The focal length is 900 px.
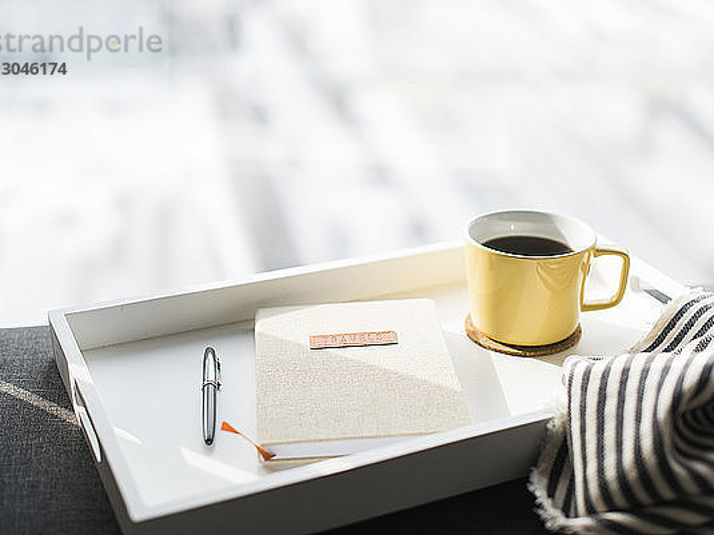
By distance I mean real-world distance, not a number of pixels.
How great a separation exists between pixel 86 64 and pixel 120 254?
2.92 ft

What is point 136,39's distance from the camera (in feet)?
7.57

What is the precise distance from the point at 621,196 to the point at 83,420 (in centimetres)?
132

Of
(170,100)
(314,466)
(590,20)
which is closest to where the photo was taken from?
(314,466)

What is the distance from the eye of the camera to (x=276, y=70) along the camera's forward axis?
7.49 feet

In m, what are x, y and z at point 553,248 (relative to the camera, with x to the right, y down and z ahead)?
(0.18, -0.02, 0.81)

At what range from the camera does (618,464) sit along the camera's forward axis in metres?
0.58

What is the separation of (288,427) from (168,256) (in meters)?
0.89

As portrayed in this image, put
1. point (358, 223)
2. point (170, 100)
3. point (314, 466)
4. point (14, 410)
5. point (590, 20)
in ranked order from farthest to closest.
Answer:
point (590, 20), point (170, 100), point (358, 223), point (14, 410), point (314, 466)

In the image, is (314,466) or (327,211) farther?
(327,211)

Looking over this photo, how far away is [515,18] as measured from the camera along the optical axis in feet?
8.65

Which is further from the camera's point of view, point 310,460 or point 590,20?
point 590,20

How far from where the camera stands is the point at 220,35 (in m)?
2.41

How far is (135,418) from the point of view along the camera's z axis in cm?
69

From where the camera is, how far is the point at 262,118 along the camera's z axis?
2.04 metres

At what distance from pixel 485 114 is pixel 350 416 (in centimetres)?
153

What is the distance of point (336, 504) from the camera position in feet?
1.98

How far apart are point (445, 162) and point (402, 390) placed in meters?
1.23

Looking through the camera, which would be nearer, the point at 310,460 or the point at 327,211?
the point at 310,460

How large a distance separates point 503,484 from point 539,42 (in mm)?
2063

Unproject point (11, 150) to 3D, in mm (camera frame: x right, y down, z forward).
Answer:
(-712, -242, 1855)

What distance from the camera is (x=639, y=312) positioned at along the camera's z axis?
851mm

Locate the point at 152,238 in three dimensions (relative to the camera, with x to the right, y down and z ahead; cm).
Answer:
(-35, -5, 156)
